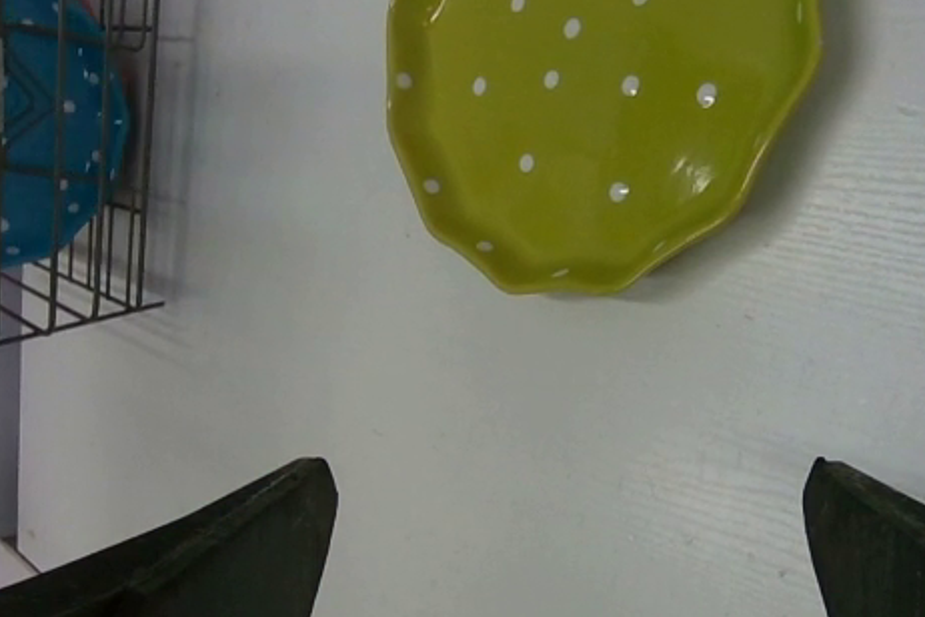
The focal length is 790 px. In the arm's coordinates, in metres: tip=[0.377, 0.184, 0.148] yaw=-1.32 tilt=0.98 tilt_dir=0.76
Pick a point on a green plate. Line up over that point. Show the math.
Green plate: pixel (601, 69)
Where the gripper would land: (818, 410)
Gap right in the picture ~ -0.078 m
Gap up in the picture ~ 0.125 m
Picture right, in the arm's axes = (cos(yaw), sin(yaw)) = (cos(-1.32), sin(-1.32)) = (0.248, -0.969)
Picture up, in the arm's axes = (-sin(yaw), cos(yaw)) = (0.969, 0.248)
Move = gap right * picture right + gap up * picture up = -0.078 * (0.248, -0.969) + 0.125 * (0.969, 0.248) = (0.102, 0.107) m
New position = tip + move = (0.377, 0.184) + (0.102, 0.107) = (0.479, 0.291) m
Distance to move = sqrt(0.102**2 + 0.107**2) = 0.148 m
Lined up before moving (within 0.02 m)? 0.148 >= 0.02, so no
